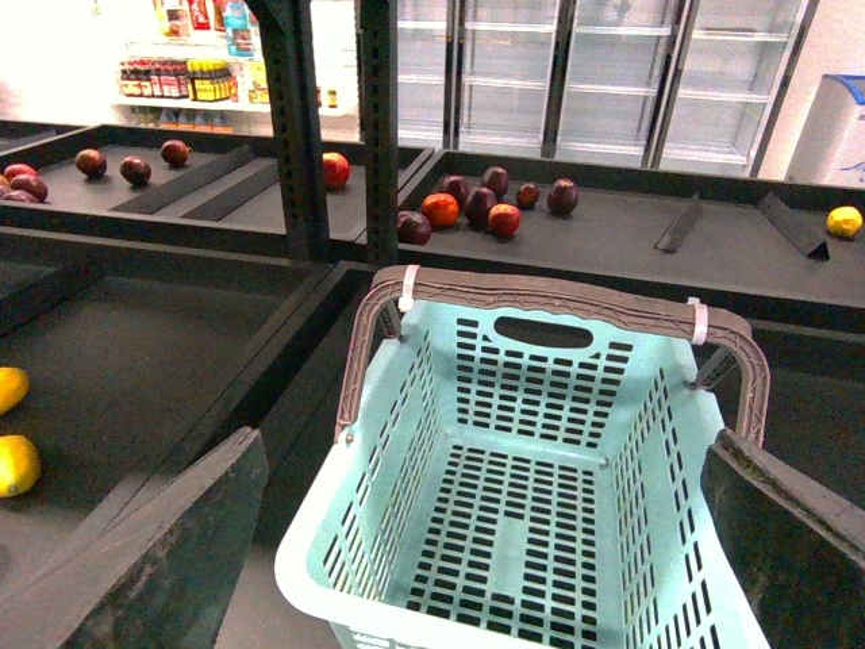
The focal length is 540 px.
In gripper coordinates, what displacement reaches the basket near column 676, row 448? Right: 18.9 centimetres, down: 23.1 centimetres, forward: 25.2 centimetres.
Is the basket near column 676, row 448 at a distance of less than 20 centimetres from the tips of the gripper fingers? No.
